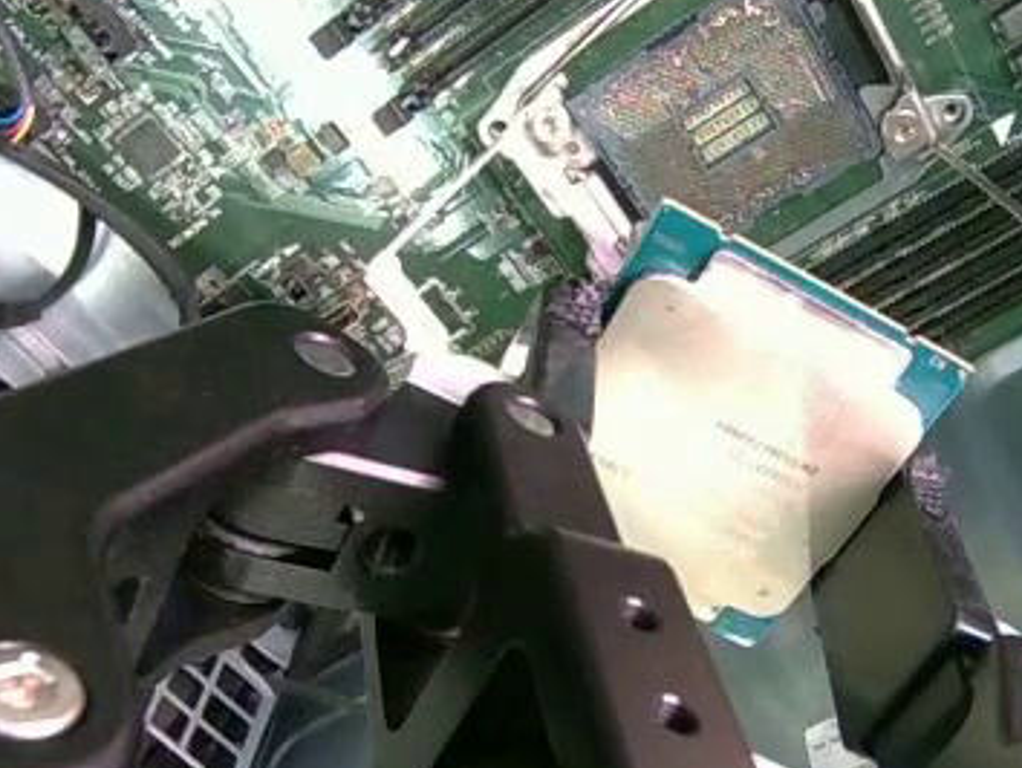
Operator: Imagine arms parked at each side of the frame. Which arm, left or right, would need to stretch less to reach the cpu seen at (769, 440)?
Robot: Right.
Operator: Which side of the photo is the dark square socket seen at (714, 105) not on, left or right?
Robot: Left.
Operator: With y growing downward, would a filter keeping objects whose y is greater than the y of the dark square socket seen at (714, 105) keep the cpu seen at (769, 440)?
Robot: Yes.
